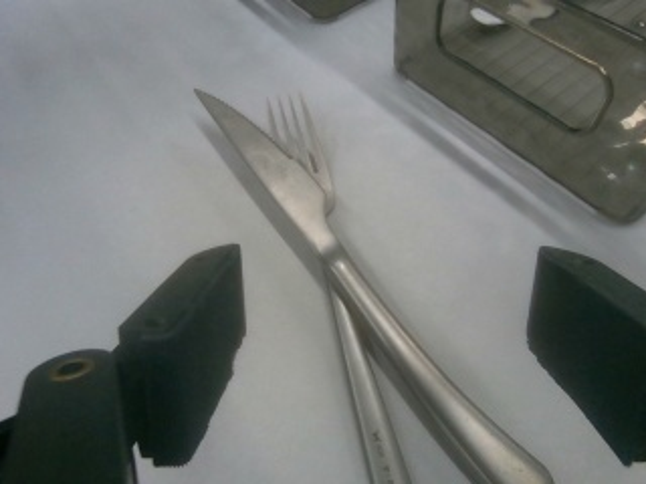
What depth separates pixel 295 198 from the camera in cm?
19.4

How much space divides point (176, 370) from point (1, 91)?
291mm

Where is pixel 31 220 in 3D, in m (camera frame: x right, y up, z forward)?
(-0.143, 0.010, 0.221)

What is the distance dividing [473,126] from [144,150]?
0.173 meters

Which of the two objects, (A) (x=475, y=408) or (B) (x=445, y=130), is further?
(B) (x=445, y=130)

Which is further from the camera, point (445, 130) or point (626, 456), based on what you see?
point (445, 130)

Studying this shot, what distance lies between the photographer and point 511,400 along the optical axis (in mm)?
155

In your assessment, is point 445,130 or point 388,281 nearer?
point 388,281

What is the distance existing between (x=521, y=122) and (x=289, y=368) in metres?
0.146

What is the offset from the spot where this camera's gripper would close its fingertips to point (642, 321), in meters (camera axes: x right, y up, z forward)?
(0.035, -0.004, -0.047)

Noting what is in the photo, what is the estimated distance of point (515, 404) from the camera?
0.154 metres

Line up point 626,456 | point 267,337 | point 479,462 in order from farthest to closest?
point 267,337 > point 479,462 > point 626,456

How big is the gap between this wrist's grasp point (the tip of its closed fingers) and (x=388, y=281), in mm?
74

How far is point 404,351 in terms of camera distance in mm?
162

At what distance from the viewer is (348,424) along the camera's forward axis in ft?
0.518

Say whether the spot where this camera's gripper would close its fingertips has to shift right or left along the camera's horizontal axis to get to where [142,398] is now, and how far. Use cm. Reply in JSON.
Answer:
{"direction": "left", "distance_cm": 4.3}

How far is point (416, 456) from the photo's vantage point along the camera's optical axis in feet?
0.489

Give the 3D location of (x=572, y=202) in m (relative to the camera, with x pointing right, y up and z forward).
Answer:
(0.114, 0.018, 0.193)

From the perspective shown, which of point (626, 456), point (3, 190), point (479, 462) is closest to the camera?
point (626, 456)

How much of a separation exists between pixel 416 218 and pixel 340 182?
0.137 feet

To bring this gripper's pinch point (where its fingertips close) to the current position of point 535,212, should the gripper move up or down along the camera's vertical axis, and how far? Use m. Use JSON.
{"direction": "up", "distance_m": 0.022}

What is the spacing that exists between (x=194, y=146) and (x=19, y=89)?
0.129 metres

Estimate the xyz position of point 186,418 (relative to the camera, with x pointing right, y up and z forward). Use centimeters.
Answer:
(-2.2, -2.9, 7.2)

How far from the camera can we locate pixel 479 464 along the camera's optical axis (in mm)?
143

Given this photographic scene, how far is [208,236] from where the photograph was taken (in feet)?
0.672

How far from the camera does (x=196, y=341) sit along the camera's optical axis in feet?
0.248

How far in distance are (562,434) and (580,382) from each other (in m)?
0.087
